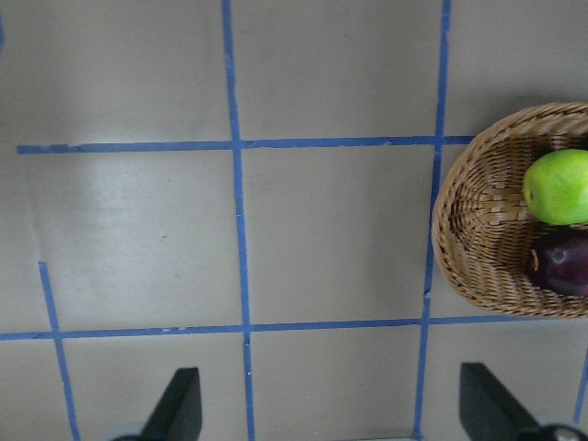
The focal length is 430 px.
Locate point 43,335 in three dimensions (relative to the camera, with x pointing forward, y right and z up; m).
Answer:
(0.554, -0.328, -0.150)

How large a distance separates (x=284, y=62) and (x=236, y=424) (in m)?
0.490

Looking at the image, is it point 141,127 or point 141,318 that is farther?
point 141,318

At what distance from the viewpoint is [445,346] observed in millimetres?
586

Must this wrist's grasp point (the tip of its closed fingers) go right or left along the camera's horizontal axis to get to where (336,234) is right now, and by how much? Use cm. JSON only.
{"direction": "right", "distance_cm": 3.9}

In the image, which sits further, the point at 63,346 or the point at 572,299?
the point at 63,346

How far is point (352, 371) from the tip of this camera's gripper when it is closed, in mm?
461

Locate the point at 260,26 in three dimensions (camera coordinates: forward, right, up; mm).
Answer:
(460, -38, 209)

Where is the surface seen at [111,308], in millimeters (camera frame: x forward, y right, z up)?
(547, -236, -112)

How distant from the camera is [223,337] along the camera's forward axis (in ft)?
1.858

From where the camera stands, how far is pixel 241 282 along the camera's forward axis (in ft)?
1.788

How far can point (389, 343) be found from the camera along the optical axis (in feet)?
1.903

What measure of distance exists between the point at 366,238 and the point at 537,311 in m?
0.216

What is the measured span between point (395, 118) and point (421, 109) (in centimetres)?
3.1

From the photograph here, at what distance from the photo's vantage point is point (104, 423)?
59.6 centimetres

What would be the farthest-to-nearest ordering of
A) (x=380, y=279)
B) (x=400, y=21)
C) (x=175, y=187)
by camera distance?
(x=380, y=279) > (x=175, y=187) > (x=400, y=21)

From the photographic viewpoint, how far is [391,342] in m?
0.580

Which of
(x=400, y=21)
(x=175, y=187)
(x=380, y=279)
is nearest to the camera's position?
(x=400, y=21)

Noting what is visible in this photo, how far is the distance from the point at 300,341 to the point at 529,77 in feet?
1.399

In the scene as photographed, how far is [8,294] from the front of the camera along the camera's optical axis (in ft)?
1.758

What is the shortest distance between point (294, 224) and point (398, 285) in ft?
0.523

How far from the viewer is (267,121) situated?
1.604 feet

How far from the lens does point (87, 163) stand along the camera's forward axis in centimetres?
49.3

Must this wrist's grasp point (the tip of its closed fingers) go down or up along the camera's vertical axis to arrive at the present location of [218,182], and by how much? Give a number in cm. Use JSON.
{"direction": "up", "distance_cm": 10.3}

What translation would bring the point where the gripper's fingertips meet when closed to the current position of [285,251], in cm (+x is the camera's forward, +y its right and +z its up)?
(37.5, -2.5, 1.9)

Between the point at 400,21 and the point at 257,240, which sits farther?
the point at 257,240

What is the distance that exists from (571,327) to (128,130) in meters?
0.630
